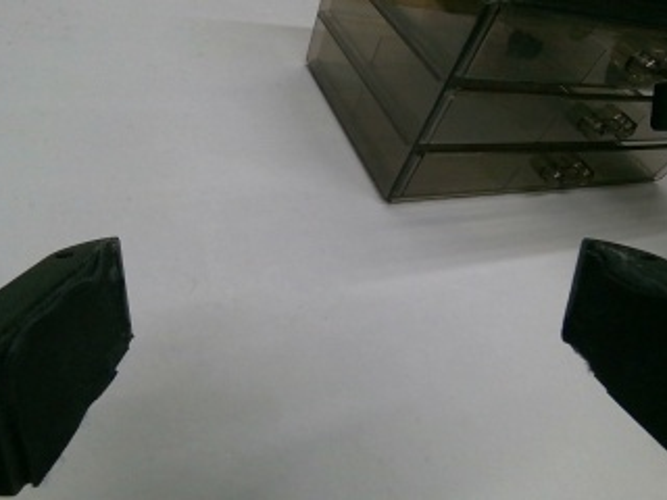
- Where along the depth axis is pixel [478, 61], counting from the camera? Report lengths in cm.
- approx. 18.2 cm
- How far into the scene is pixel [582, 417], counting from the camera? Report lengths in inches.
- approx. 7.4 in
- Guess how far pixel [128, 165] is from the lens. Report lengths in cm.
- approx. 20.3 cm
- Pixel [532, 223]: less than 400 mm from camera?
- yes
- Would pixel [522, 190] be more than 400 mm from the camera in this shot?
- no
